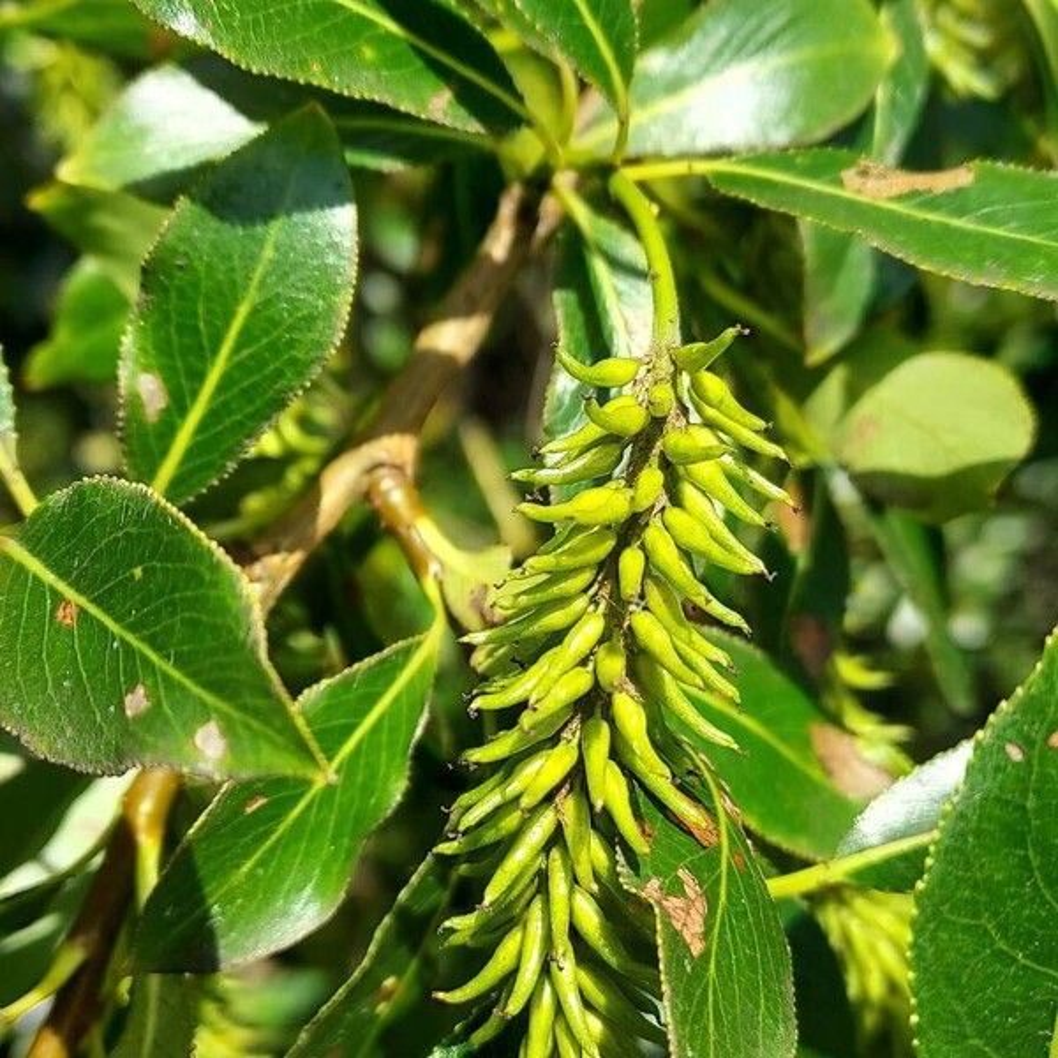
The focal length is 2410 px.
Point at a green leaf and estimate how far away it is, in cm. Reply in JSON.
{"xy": [238, 304], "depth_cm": 15.8}
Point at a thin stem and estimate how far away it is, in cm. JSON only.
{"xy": [655, 258], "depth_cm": 15.1}
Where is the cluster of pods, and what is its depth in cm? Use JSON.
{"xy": [600, 699], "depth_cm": 13.7}
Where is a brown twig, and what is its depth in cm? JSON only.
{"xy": [409, 392], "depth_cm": 17.4}
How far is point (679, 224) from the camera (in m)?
0.187
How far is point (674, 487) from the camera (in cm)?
13.6
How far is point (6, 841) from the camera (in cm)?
16.8
